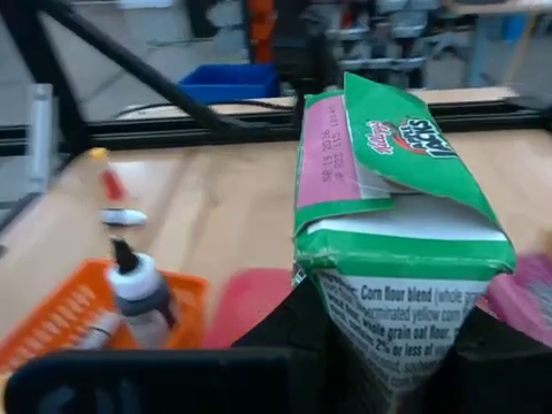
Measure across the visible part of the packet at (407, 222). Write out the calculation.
Real size ≈ 4.0 cm
Edges: (303, 272), (478, 189)
Size in pixels = sqrt((478 - 303)^2 + (272 - 189)^2) = 194 px
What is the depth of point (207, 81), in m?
2.39
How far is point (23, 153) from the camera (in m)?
0.58
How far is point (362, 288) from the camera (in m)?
0.06
